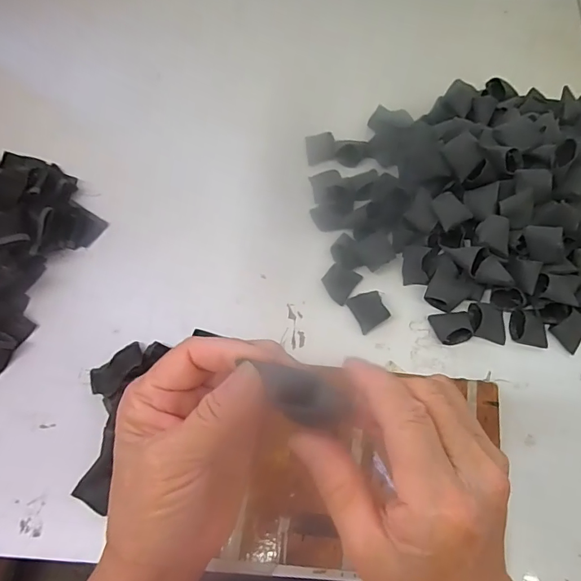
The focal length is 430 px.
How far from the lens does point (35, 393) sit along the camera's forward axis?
45.5cm

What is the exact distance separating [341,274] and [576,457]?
0.300 m

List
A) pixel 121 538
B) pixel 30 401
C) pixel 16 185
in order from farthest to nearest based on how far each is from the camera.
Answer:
pixel 16 185, pixel 30 401, pixel 121 538

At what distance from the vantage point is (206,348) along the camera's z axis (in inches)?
7.84

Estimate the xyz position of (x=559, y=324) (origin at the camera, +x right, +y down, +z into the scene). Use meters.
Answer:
(0.282, 0.036, 0.419)

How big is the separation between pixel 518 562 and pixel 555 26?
29.24 inches

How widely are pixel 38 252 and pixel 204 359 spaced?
0.379 metres

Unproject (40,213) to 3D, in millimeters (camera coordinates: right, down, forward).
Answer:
(-256, -75, 504)

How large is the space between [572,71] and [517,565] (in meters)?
0.669

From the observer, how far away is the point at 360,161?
54.9 centimetres

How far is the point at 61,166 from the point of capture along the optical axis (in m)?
0.589

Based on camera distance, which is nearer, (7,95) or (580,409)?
(580,409)

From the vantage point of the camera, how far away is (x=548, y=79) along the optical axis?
1.968 ft

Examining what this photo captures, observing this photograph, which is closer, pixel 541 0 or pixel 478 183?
pixel 478 183

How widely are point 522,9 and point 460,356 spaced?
580 mm

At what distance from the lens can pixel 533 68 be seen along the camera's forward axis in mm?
615

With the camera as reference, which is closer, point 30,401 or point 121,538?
point 121,538

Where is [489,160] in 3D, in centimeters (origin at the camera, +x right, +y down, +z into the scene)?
(21.5, -13.6, 45.5)

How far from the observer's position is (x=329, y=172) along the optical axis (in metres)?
0.530

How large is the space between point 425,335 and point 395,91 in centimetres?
34.2

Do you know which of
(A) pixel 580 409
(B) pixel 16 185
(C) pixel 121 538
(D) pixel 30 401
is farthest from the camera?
(B) pixel 16 185

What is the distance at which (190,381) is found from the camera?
0.204 meters

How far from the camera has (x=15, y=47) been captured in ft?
2.288
